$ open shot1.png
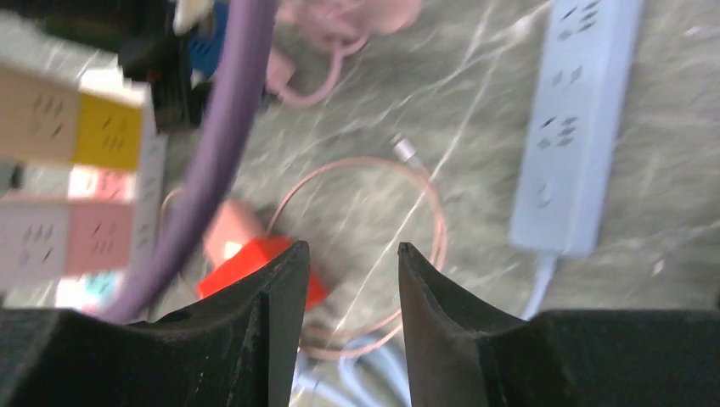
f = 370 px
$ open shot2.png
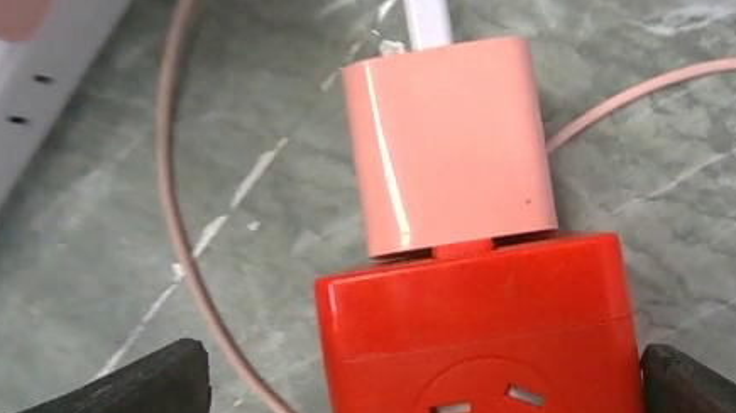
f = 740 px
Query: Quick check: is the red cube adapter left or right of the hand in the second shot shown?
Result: right
